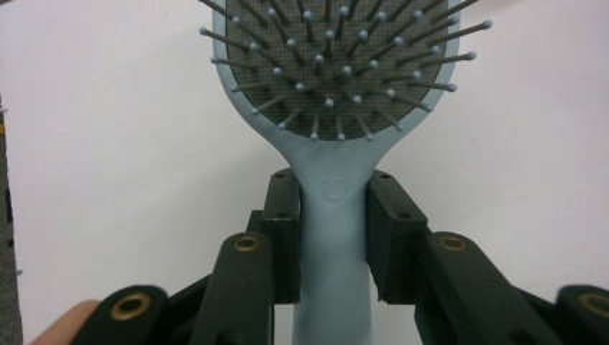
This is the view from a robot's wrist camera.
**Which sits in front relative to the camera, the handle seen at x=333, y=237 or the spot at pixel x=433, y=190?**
The handle seen at x=333, y=237

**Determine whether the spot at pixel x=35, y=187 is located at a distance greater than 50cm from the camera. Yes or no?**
No

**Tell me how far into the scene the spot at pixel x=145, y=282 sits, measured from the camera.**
16.4cm

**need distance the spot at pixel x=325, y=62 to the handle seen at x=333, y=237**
4.8cm

